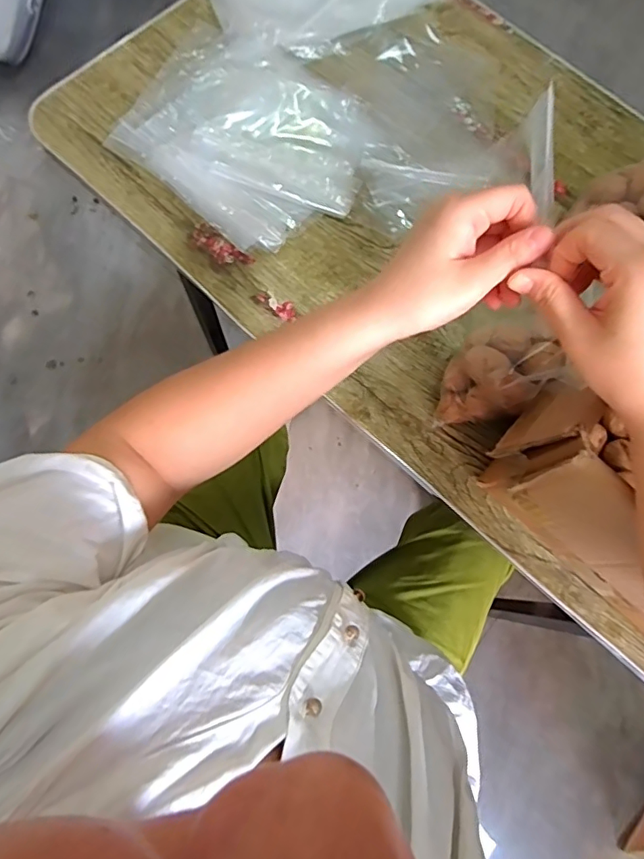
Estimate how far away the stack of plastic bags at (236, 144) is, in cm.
58.5
